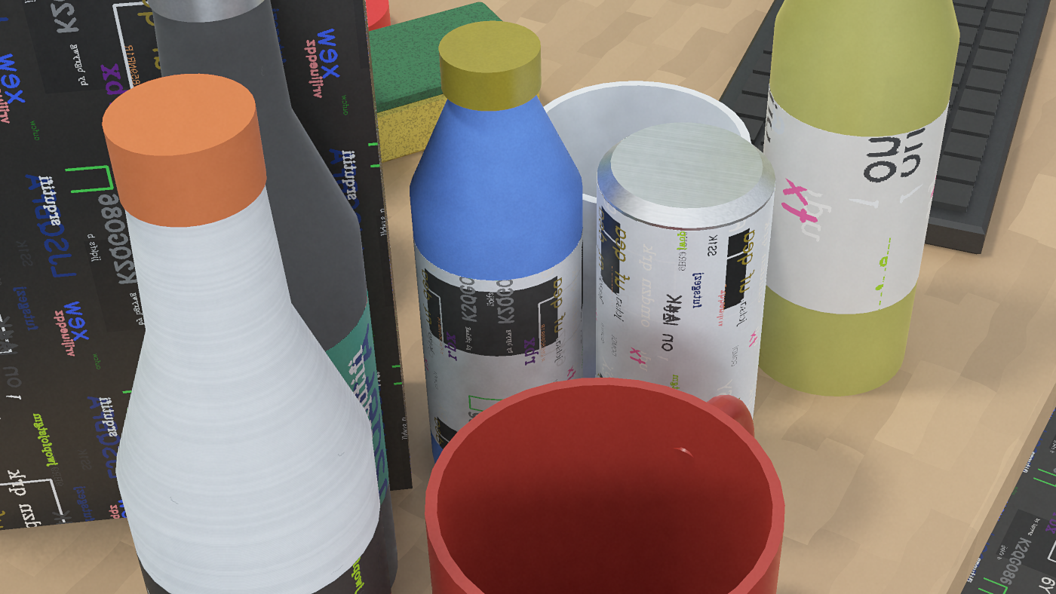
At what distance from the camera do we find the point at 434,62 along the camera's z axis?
703mm

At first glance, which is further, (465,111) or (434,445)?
(434,445)

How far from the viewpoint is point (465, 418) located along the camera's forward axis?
20.33 inches

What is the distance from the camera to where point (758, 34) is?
75.3cm

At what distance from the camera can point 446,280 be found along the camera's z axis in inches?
18.94

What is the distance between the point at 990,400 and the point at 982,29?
0.253m

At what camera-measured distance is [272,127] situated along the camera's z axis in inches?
15.51

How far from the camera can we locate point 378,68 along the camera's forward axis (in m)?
0.699

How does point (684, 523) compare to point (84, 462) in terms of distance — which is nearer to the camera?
point (684, 523)

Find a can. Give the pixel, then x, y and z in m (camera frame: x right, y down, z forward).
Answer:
(683, 259), at (0.045, -0.011, 0.448)

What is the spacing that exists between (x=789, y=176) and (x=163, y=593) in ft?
0.862

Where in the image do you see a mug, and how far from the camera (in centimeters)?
(606, 495), 44.4 centimeters

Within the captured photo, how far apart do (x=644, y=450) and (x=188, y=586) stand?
5.33 inches

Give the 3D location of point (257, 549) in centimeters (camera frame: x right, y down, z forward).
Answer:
(-6.0, 5.6, 34.4)

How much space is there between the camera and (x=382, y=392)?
512mm

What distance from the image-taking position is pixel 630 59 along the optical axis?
765 mm

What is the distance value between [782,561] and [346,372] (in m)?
0.169

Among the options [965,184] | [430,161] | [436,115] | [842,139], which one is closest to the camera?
[430,161]

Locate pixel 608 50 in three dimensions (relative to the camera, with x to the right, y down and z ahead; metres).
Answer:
(0.040, -0.123, 0.772)
